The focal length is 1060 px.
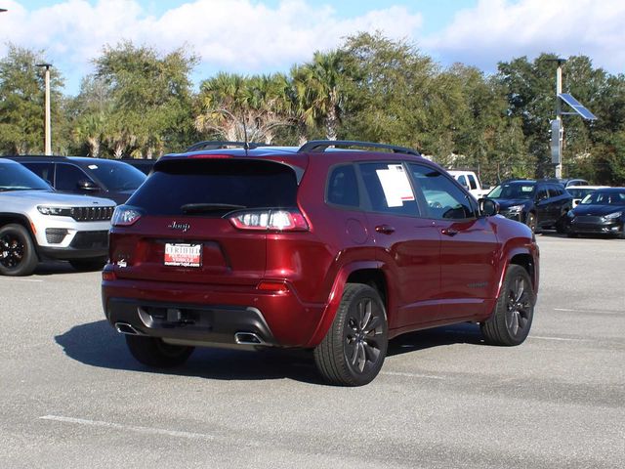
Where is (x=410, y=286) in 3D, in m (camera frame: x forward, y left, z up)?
(8.48, -0.79, -0.42)

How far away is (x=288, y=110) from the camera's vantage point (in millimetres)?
48844

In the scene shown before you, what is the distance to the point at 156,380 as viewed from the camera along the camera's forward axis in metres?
8.19

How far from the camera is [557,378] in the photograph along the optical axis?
8.31 metres

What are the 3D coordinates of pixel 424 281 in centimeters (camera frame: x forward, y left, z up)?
(866, -92, -39)

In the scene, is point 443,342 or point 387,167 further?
point 443,342

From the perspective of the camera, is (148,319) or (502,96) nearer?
(148,319)

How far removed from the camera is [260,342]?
7.42m

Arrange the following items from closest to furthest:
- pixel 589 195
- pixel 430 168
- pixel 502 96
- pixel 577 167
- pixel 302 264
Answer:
pixel 302 264 < pixel 430 168 < pixel 589 195 < pixel 577 167 < pixel 502 96

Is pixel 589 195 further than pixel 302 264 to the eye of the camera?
Yes

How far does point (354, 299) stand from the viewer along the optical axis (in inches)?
306

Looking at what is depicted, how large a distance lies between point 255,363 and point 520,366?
2.24m

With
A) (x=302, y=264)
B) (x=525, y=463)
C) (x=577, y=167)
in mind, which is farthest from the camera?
(x=577, y=167)

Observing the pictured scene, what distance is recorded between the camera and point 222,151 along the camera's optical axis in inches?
312

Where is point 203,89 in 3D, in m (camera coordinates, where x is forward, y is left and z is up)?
(51.41, 5.31, 7.07)

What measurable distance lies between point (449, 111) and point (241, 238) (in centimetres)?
4583

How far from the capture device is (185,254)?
7.61m

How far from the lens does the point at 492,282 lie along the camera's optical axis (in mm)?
9648

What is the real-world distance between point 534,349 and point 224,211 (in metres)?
3.76

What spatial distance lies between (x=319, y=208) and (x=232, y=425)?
1755 mm

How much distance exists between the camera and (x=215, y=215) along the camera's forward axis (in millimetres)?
7582

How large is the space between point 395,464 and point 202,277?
2346mm

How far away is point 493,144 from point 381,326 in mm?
63454
